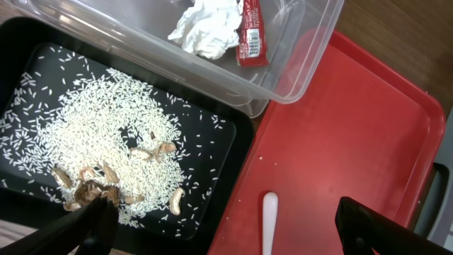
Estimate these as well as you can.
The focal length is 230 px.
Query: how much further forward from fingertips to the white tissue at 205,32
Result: Roughly 210 millimetres ahead of the tips.
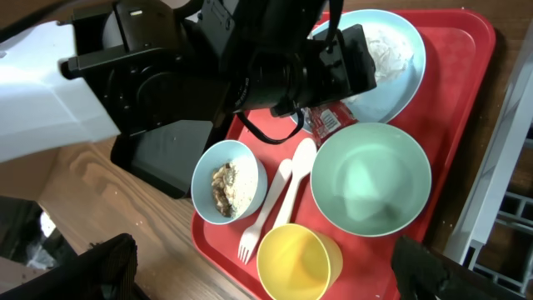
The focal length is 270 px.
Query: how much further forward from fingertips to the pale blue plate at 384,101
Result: Roughly 258 millimetres ahead of the tips.
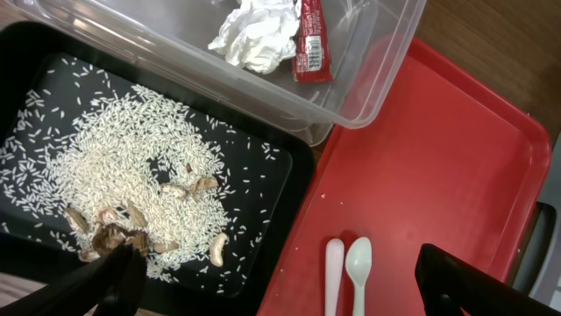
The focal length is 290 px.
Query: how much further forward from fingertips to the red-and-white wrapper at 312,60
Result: Roughly 224 millimetres ahead of the tips.
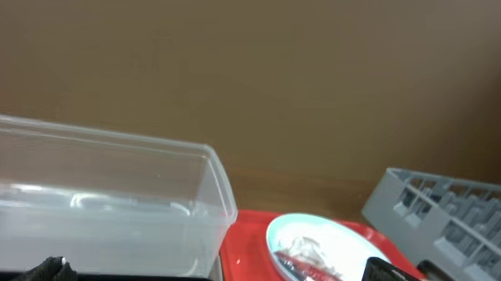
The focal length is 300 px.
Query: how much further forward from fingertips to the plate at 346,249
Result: Roughly 289 millimetres ahead of the tips.
